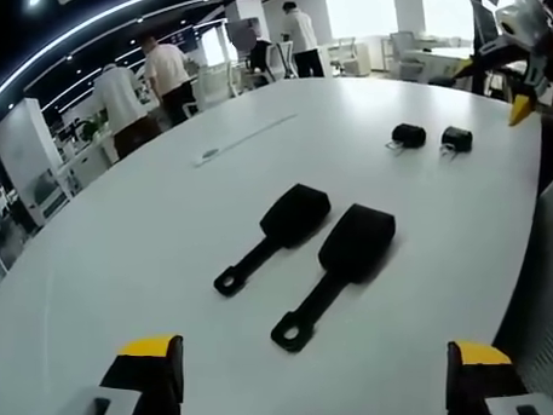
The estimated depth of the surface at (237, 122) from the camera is 69.6 centimetres.
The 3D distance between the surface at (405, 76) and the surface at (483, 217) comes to 275.6 centimetres.
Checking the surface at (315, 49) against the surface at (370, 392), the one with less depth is the surface at (370, 392).
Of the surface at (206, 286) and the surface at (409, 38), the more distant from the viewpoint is the surface at (409, 38).
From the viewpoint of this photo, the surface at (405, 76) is 227.2 centimetres away.
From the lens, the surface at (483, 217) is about 22.4 centimetres away.
